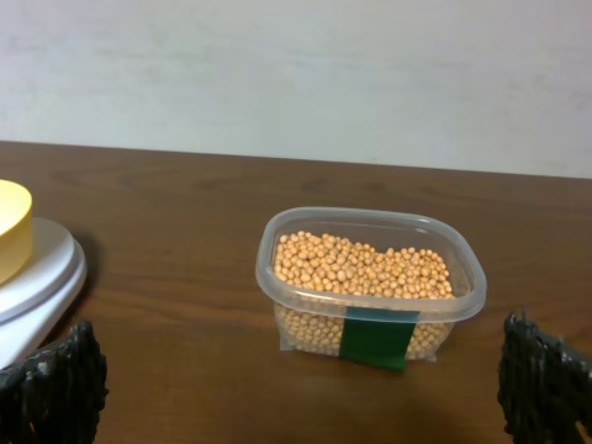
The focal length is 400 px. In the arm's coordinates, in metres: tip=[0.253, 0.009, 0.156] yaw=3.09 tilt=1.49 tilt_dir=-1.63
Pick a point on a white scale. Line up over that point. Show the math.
White scale: at (33, 286)
Spot straight below the gripper: below the image
Error right in the image ≈ -0.192 m
Error up in the image ≈ 0.168 m
Image right, in the arm's axes = (cos(yaw), sin(yaw)) = (cos(3.09), sin(3.09)) = (-0.999, 0.052)
Image up, in the arm's axes = (-sin(yaw), cos(yaw)) = (-0.052, -0.999)
Move = error right * image right + error up * image up = -0.192 * (-0.999, 0.052) + 0.168 * (-0.052, -0.999) = (0.183, -0.178) m
New position = tip + move = (0.253, 0.009) + (0.183, -0.178) = (0.436, -0.169) m
Distance to move = sqrt(0.183^2 + (-0.178)^2) = 0.255 m
Already lined up (within 0.02 m)? 0.255 >= 0.02, so no
